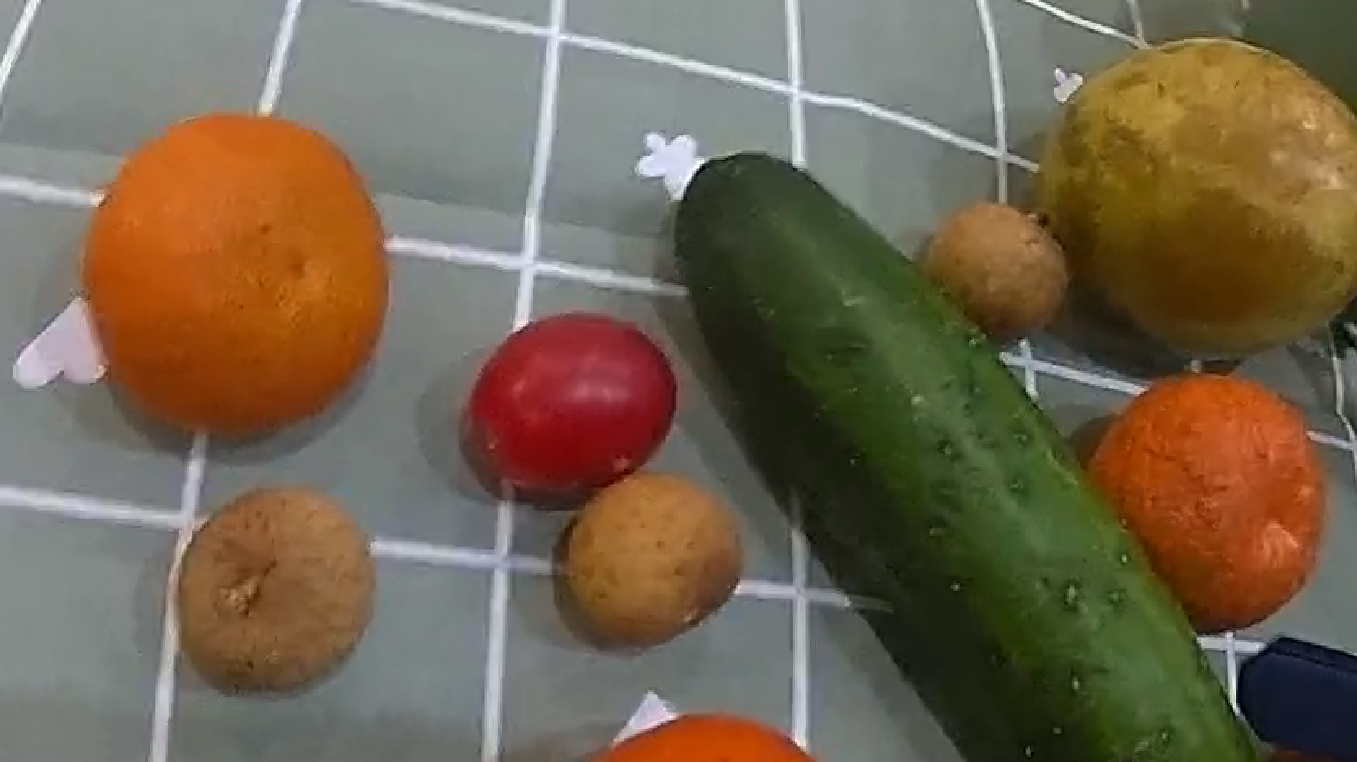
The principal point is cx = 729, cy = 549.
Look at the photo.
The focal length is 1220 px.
The camera defines the axes x right, y down, z forward. What's the position of the cucumber relative to it in inches?
[1.3, -0.3, 7.0]
Assuming the axes x right, y down, z forward, what is the location of the tangerine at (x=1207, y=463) in inches relative to the camera?
[3.2, -0.5, 7.6]
